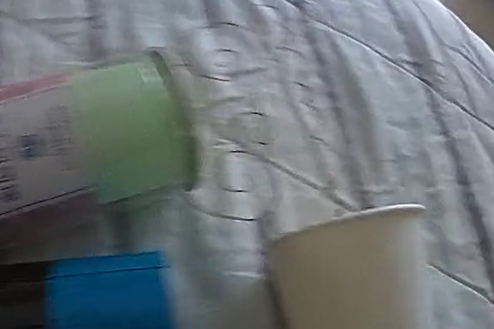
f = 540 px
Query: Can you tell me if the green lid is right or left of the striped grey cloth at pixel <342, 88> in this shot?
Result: Left.
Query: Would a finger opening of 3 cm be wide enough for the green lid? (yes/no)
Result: No.
